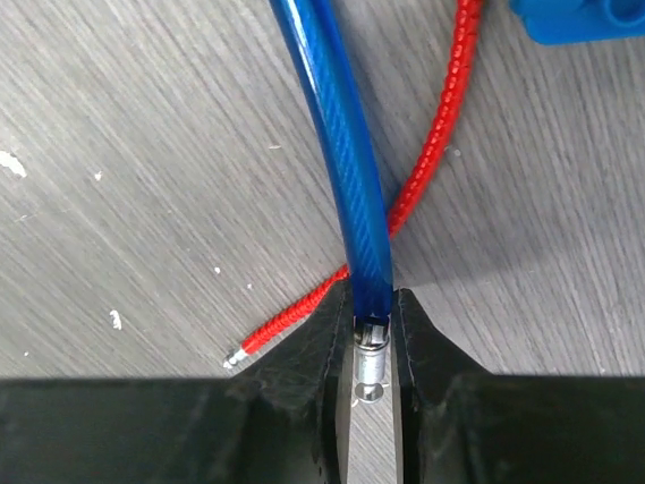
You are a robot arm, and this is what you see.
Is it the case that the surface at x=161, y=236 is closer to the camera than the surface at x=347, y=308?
No.
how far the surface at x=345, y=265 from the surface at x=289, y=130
46 millimeters.
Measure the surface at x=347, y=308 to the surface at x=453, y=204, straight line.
44 millimeters.
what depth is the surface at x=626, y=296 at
144 millimeters.
